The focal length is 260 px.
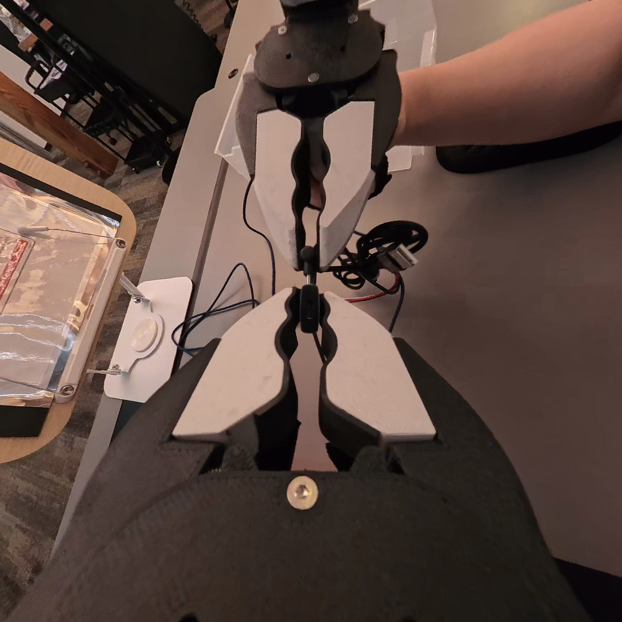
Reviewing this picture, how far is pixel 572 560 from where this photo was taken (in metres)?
0.202

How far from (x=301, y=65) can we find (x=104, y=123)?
8.149 feet

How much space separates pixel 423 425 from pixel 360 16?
20.9 cm

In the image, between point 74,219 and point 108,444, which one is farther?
point 108,444

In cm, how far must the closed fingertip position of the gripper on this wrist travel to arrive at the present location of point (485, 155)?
32.2

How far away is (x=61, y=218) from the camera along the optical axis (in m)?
0.325

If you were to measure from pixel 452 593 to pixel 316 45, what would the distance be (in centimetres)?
21.9

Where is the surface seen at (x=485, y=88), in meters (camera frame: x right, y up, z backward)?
(0.141, 0.180, -0.212)

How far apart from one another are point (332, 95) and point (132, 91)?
271.7 cm

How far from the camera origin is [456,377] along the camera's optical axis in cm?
27.1

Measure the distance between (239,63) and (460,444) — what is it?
1024mm

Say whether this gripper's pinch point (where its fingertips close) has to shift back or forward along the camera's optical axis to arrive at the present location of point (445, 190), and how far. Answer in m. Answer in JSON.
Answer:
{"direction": "forward", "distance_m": 0.196}

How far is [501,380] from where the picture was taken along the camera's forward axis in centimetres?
25.5

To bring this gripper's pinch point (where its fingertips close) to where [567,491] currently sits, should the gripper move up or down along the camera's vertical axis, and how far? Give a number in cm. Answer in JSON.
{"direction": "down", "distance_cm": 15.8}

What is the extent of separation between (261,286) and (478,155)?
1.093 feet

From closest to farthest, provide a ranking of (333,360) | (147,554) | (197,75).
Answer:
1. (147,554)
2. (333,360)
3. (197,75)

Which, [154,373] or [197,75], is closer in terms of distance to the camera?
[154,373]

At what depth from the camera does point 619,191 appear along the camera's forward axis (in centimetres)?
26.4

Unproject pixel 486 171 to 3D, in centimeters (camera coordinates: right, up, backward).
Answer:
(21.9, 17.4, -32.5)

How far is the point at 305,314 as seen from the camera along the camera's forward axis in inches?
4.62

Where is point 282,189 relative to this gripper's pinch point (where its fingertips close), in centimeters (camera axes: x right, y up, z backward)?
(-1.4, 5.5, 0.7)

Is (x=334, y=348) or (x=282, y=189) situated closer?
(x=334, y=348)

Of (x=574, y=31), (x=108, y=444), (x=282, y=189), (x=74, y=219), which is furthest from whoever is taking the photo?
(x=108, y=444)

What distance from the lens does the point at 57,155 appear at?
338.3 centimetres

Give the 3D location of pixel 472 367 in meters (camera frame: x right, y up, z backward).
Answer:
(0.165, -0.058, -0.268)

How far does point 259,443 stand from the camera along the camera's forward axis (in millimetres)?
70

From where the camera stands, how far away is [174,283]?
19.59 inches
